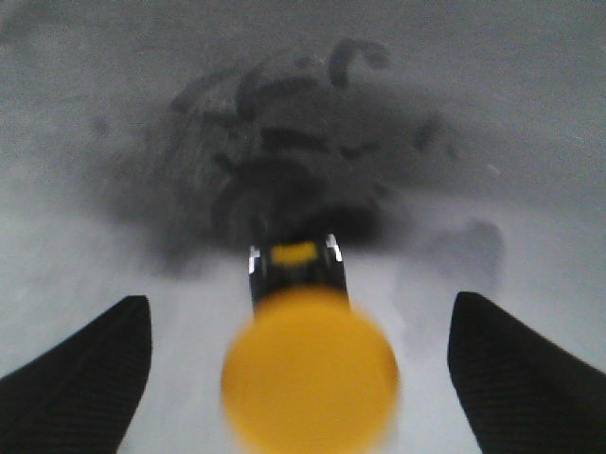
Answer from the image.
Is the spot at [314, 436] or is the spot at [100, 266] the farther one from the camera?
The spot at [100, 266] is more distant.
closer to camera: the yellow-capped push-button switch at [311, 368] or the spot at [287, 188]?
Looks like the yellow-capped push-button switch at [311, 368].
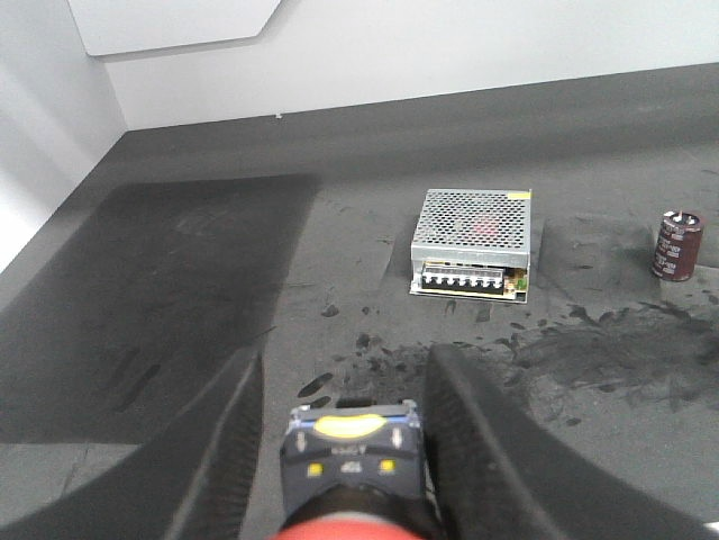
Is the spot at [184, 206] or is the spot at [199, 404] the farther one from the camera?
The spot at [184, 206] is more distant.
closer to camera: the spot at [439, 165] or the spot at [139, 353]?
Looks like the spot at [139, 353].
